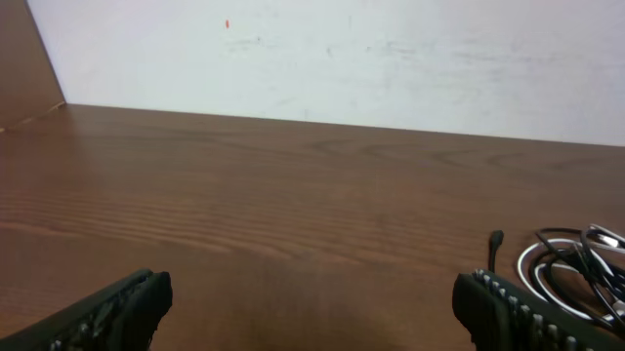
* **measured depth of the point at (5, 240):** 32 cm
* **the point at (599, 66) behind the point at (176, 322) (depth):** 27 cm
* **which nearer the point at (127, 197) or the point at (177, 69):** the point at (127, 197)
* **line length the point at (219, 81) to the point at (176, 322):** 45 cm
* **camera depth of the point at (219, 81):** 59 cm
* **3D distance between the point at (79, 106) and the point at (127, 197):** 37 cm
